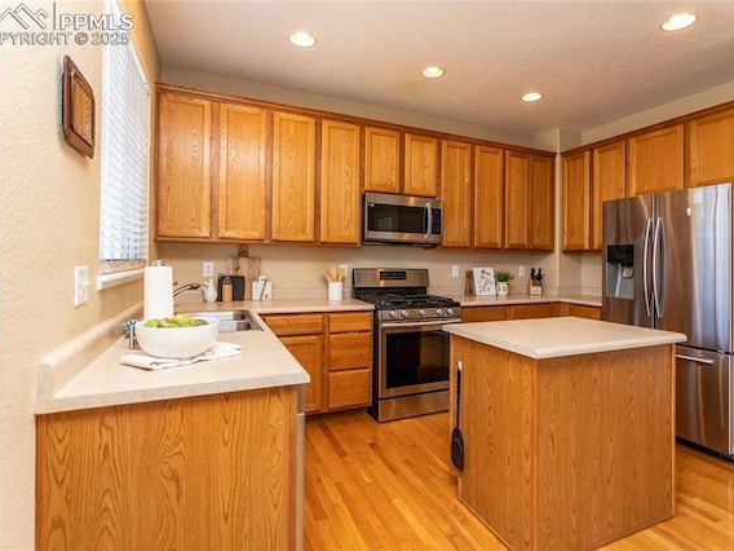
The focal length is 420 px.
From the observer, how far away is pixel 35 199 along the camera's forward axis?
938mm

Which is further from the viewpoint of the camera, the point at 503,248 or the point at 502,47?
the point at 503,248

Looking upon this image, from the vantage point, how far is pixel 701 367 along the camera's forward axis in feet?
8.29

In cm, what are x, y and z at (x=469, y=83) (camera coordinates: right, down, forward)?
(81, -150, 323)

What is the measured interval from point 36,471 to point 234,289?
2.34 meters

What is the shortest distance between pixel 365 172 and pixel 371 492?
2.33 metres

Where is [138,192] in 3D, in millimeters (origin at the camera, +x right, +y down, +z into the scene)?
(-1224, -449, 2300)

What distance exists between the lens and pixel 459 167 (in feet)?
12.4

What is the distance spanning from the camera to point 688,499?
2015mm

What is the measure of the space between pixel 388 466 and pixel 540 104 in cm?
321

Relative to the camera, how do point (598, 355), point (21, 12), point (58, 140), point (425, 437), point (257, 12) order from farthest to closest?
point (425, 437)
point (257, 12)
point (598, 355)
point (58, 140)
point (21, 12)

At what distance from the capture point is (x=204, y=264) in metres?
3.30

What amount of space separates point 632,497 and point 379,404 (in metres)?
1.72

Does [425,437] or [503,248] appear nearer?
[425,437]

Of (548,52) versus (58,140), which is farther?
(548,52)

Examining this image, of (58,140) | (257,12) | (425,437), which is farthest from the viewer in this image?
(425,437)

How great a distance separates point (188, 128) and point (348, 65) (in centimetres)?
120

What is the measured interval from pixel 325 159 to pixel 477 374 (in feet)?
6.95

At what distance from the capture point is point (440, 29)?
2.48 meters

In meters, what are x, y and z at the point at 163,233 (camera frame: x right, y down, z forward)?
(-1.37, -0.28, 2.88)

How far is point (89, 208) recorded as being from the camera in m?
1.34

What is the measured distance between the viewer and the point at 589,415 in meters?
1.68

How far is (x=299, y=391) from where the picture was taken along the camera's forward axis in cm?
121
